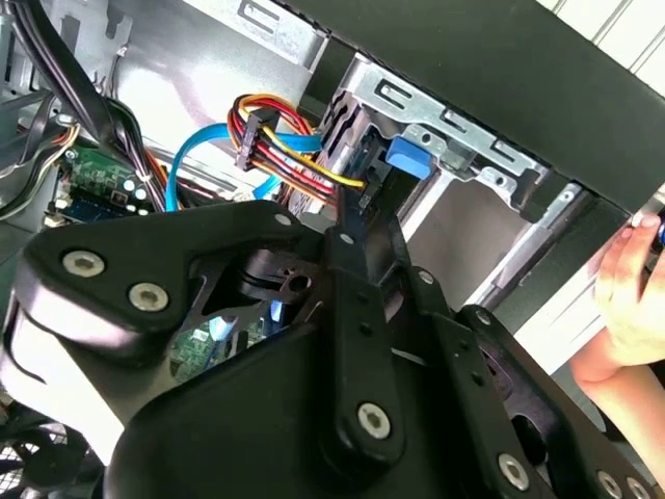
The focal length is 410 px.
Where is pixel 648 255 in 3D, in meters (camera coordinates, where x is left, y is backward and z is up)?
(-0.271, -0.347, -0.007)

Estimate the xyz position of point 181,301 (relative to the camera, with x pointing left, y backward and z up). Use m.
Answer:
(0.026, -0.071, -0.010)

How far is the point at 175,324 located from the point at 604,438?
3.67 inches

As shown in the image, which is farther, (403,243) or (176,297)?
(403,243)

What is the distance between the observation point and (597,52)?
12.4 centimetres

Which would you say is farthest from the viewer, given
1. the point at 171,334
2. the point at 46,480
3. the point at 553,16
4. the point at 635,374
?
the point at 635,374

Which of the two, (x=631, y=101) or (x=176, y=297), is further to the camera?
(x=631, y=101)

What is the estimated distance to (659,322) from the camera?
1.123 ft

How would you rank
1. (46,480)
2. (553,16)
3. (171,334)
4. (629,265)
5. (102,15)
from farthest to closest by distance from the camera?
(629,265)
(46,480)
(102,15)
(553,16)
(171,334)

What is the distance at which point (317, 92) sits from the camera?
0.130 m

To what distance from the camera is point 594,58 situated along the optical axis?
4.90 inches

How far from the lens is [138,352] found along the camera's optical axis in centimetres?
6.7

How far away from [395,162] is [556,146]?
54 mm

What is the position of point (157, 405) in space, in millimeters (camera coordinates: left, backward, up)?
(25, -59, -23)

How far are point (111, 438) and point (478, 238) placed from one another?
198 millimetres

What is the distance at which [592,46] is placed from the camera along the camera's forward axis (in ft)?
0.404

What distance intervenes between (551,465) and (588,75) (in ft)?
0.370

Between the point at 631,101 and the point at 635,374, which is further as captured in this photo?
the point at 635,374

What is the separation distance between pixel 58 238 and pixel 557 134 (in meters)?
0.144

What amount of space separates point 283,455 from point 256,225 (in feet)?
0.185

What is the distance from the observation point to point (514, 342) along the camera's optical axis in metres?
0.114

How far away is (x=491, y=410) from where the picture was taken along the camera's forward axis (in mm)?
77

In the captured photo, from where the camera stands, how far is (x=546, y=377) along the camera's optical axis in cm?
10.3
